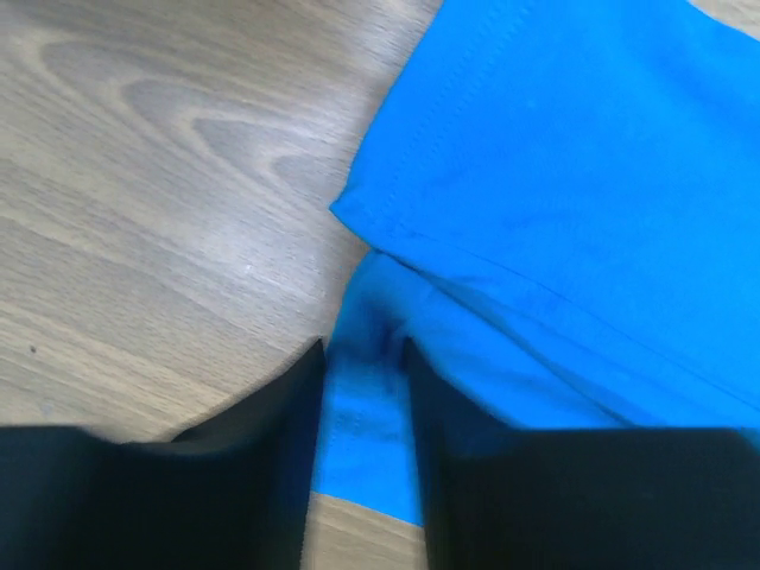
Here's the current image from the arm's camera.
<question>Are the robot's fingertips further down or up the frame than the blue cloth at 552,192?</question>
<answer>Down.</answer>
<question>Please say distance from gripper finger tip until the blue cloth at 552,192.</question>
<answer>74 mm.</answer>
